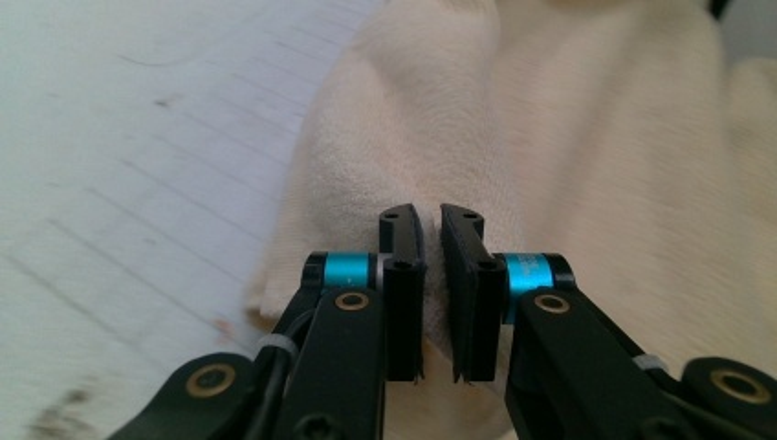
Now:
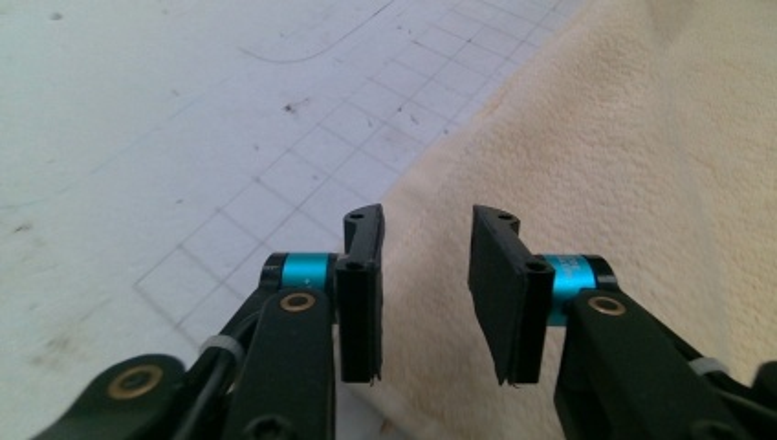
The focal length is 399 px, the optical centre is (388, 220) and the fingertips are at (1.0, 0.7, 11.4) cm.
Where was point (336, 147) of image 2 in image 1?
[203, 133]
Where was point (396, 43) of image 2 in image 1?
[262, 44]
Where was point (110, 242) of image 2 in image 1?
out of view
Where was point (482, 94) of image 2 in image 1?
[331, 82]
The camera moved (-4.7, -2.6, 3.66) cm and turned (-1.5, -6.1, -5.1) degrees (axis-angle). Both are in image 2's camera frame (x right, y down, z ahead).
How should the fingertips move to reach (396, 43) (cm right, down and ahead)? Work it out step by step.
In image 1: (262, 44)
Lens distortion: small
With the camera's turn undone = (262, 44) rotated by (1.5, 6.1, 5.1) degrees = (322, 27)
Shift in x = 322 − 396 = -74 px
Pixels from centre = 322 − 388 = -66 px
Depth = (focal length × move right − pixels from centre × move ahead) / shift = (399 × (-4.7) − (-66) × 3.66) / (-74) = (-1875.3 − (-241.56)) / (-74) = -1633.74 / (-74) = 22.1 cm
Right of the camera = (x − centre x) × depth / focal length = (396 − 388) × 22.1 / 399 = 0.4 cm
Down from the camera = (y − centre y) × depth / focal length = (43 − 220) × 22.1 / 399 = -9.8 cm
From the fingertips = (right, down, depth) − fingertips = (0.4, -9.8, 22.1) − (1.0, 0.7, 11.4) = (-0.6, -10.5, 10.7) cm
Would closing now pinch that exact spot? no
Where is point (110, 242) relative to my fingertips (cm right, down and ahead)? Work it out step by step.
In image 1: out of view, so can't triangulate
Depth by eye ≈ 14.8 cm
Right of the camera = (x − centre x) × depth / focal length = (110 − 388) × 14.8 / 399 = -10.3 cm
Down from the camera = (y − centre y) × depth / focal length = (242 − 220) × 14.8 / 399 = 0.8 cm
From the fingertips = (right, down, depth) − fingertips = (-10.3, 0.8, 14.8) − (1.0, 0.7, 11.4) = (-11.3, 0.1, 3.4) cm
Would closing now pinch that exact spot? no
